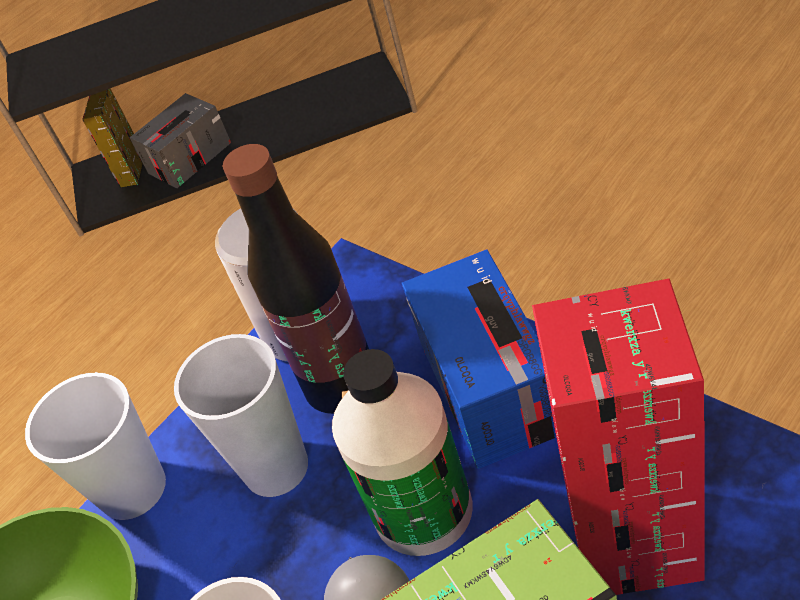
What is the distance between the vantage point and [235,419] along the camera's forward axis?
0.671 meters

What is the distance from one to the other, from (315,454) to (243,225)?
0.178 m

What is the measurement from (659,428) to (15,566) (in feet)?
1.561

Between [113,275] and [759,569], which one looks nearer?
[759,569]

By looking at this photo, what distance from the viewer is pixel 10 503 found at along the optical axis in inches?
62.22

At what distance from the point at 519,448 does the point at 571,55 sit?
56.01 inches

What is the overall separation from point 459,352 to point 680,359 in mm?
227

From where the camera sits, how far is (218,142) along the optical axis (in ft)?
6.608

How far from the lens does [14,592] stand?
0.739 metres

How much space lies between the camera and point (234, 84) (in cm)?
219.3

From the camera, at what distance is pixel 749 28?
194.8cm

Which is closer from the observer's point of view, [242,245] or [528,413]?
[528,413]

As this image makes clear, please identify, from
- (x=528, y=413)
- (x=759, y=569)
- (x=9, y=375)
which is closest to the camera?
(x=759, y=569)

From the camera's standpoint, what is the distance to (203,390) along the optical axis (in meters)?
0.724

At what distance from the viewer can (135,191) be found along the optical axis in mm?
2004

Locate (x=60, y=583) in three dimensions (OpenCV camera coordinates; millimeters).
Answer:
(-241, 201, 741)

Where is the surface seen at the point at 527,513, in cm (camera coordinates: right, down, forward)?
(6.3, 10.6, 51.7)
